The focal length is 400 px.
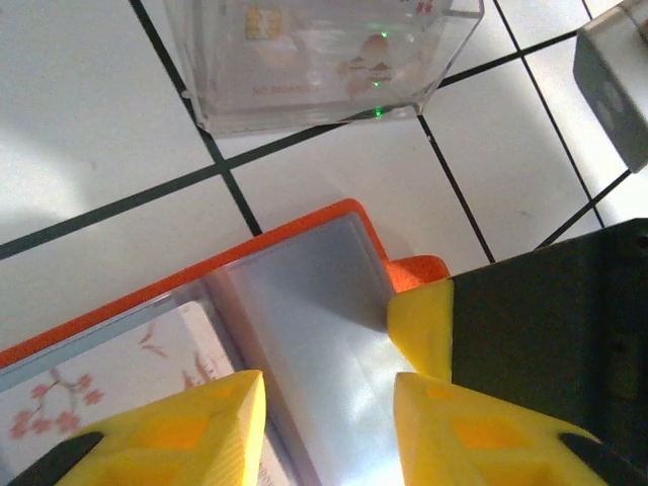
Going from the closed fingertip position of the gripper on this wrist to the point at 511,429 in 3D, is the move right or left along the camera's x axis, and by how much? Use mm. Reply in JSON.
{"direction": "right", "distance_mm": 31}

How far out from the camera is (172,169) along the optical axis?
13.3 cm

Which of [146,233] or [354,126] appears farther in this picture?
[354,126]

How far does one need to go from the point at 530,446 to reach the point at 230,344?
93mm

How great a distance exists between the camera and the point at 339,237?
154 millimetres

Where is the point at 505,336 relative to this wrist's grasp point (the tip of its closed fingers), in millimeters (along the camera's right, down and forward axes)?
(45, -11, 7)

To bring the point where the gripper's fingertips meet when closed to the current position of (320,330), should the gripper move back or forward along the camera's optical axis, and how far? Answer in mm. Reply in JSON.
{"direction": "forward", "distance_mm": 52}

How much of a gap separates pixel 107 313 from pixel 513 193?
0.194 m

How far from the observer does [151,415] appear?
7.0 centimetres

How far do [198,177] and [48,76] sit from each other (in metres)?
0.053

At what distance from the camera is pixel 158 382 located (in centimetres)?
12.0

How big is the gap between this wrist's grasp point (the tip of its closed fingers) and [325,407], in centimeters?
5.3

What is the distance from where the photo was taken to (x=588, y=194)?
0.242 m

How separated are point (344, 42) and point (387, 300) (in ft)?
0.316

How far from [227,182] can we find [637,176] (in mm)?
283

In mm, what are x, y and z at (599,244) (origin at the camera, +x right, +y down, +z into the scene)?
(64, 0, 91)

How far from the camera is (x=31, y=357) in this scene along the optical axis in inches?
4.24

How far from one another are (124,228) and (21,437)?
0.061 meters

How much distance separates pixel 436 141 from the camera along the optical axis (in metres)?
0.191

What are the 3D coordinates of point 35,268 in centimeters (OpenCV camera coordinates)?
(-8.1, 0.7, 11.2)

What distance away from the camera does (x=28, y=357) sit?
10.7 cm

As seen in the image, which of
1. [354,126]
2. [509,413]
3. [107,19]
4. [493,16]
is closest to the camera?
[509,413]

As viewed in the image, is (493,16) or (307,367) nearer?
(307,367)

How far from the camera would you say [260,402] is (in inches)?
3.53

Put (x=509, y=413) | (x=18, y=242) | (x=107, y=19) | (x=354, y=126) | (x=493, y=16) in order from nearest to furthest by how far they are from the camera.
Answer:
(x=509, y=413) < (x=18, y=242) < (x=107, y=19) < (x=354, y=126) < (x=493, y=16)

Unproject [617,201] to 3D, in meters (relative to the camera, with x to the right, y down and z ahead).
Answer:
(0.189, -0.028, 0.254)

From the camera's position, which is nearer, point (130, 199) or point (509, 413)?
point (509, 413)
